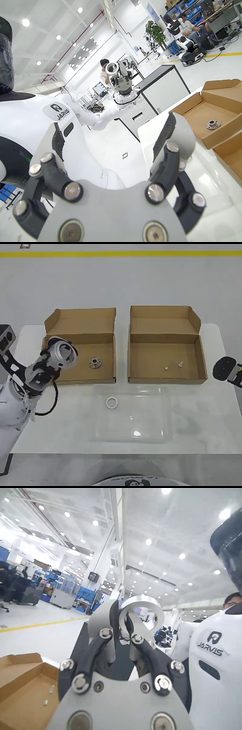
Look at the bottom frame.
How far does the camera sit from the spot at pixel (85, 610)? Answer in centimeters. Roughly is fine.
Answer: Approx. 691 centimeters
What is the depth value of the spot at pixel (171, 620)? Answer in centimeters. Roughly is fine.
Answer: Approx. 780 centimeters
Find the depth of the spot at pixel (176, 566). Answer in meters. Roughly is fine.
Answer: Approx. 5.46 meters
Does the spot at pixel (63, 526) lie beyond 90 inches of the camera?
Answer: Yep
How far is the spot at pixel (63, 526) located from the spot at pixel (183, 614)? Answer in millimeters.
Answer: Approx. 9129 millimeters
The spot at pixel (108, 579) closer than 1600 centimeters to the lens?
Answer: Yep
